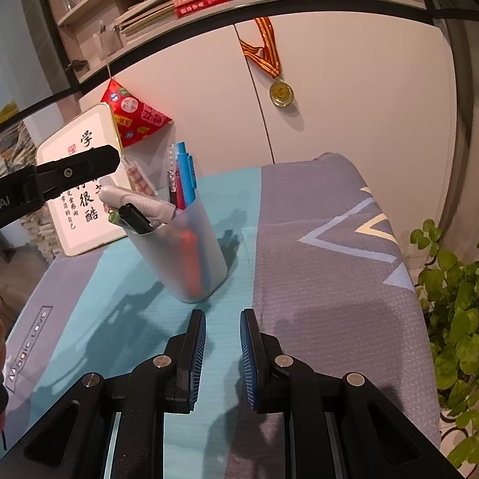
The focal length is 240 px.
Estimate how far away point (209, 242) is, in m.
0.213
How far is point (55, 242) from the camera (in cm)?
121.1
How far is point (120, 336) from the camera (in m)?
0.227
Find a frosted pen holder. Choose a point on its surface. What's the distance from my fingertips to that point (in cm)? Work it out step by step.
Where the fingertips would meet: pixel (225, 319), depth ≈ 12.9 cm
Frosted pen holder: pixel (182, 251), depth ≈ 19.3 cm
Forward = object depth - fingertip depth = 19.3 - 12.9 = 6.4 cm
Right of the fingertips ≈ -3.5 cm
Down from the fingertips ≈ -3.9 cm
Straight-line distance = √(forward² + right² + down²) = √(6.4² + (-3.5)² + (-3.9)²) = 8.3 cm
